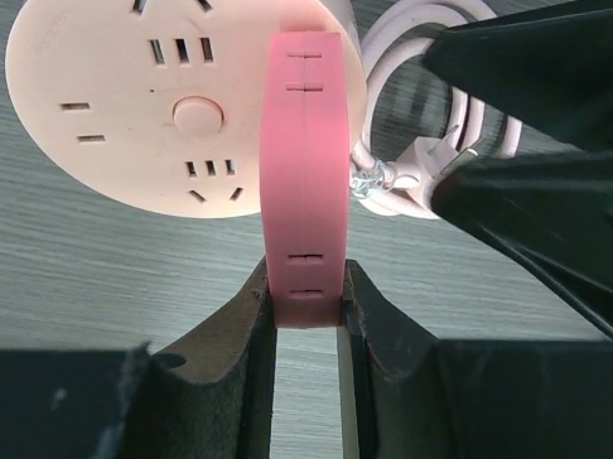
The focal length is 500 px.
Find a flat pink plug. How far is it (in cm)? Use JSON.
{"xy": [307, 163], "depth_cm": 9.9}
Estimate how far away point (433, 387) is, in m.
0.041
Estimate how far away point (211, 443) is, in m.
0.055
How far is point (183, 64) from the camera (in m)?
0.131
